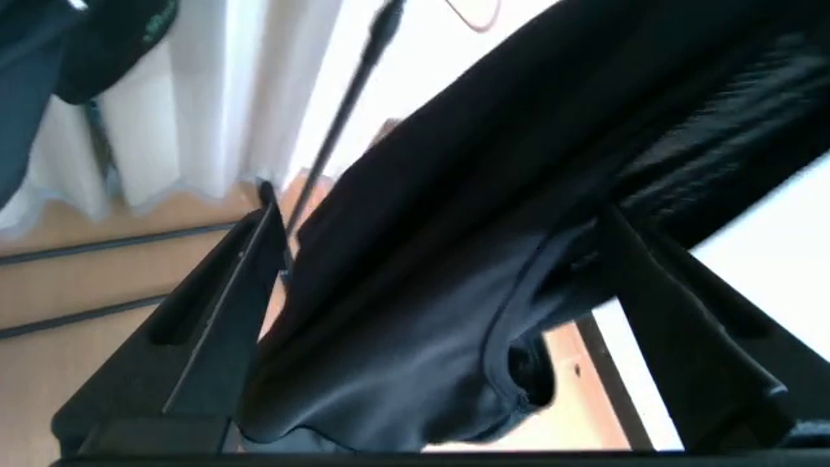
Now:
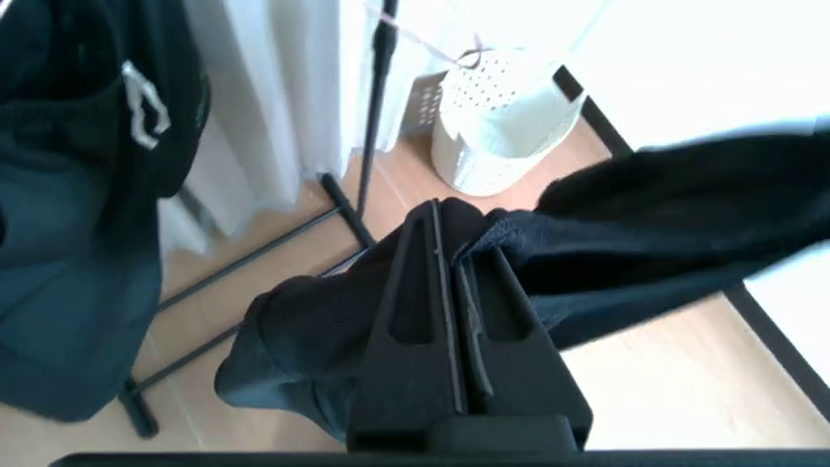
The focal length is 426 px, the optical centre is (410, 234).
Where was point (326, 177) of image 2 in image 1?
[265, 184]
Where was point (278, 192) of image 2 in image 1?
[208, 175]
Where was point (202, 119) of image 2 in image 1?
[154, 37]
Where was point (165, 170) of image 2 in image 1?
[87, 63]
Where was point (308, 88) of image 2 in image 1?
[281, 77]
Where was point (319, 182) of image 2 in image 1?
[257, 188]
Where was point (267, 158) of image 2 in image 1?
[211, 133]
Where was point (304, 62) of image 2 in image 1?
[288, 47]
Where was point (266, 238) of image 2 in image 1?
[175, 224]
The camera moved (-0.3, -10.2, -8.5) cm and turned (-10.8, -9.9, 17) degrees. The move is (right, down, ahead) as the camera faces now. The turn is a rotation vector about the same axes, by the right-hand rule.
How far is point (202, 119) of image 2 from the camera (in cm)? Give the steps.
Same point in image 1: (154, 37)
Lens distortion: small
With the camera's turn undone = (154, 37) rotated by (10.8, 9.9, -17) degrees = (172, 32)
Parallax in y = 32 - 119 = -87 px
Pixels from centre = 32 - 234 = -202 px
Depth = (focal length × move down - pixels from centre × move ahead) / parallax = (426 × (-10.2) - (-202) × (-8.5)) / (-87) = (-4345.2 - 1717) / (-87) = -6062.2 / (-87) = 69.7 cm
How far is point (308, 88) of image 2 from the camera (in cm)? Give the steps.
Same point in image 1: (281, 77)
Lens distortion: small
With the camera's turn undone = (281, 77) rotated by (10.8, 9.9, -17) degrees = (297, 26)
Parallax in y = 26 - 88 = -62 px
Pixels from centre = 26 - 234 = -208 px
Depth = (focal length × move down - pixels from centre × move ahead) / parallax = (426 × (-10.2) - (-208) × (-8.5)) / (-62) = (-4345.2 - 1768) / (-62) = -6113.2 / (-62) = 98.6 cm
